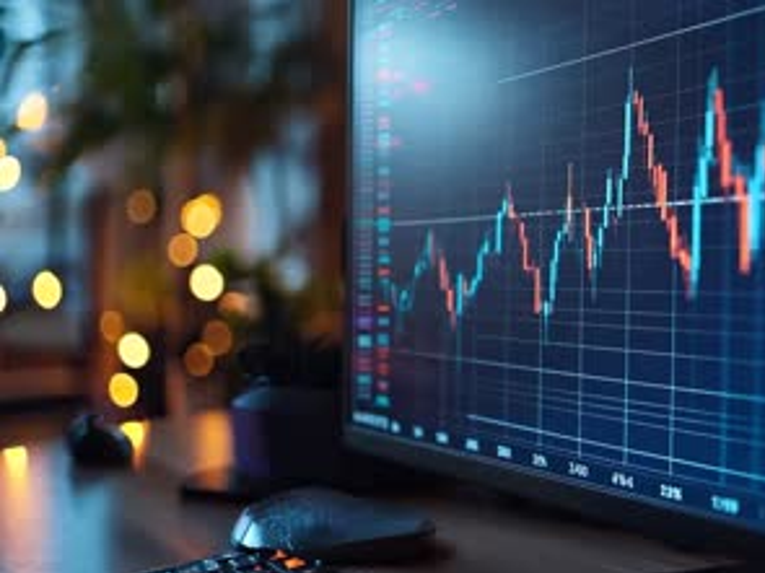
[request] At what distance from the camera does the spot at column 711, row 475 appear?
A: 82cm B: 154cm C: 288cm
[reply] A
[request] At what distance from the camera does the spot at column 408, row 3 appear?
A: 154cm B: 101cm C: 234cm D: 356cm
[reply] B
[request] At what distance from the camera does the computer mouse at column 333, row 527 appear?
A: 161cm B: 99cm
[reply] B
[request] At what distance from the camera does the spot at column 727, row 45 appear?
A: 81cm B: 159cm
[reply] A
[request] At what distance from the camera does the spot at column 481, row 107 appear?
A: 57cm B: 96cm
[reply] B
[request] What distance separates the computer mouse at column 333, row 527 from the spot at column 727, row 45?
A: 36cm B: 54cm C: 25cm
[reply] A
